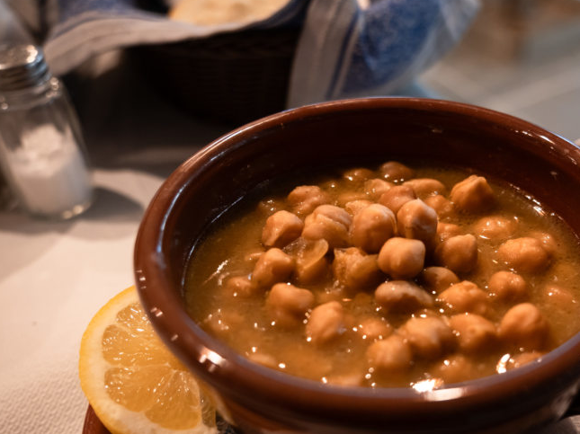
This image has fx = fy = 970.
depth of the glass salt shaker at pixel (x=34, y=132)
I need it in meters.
0.455m

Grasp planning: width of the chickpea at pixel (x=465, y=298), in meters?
0.010m

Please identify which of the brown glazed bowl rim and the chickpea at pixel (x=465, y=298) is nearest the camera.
the brown glazed bowl rim

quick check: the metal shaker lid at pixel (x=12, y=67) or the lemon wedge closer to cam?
the lemon wedge

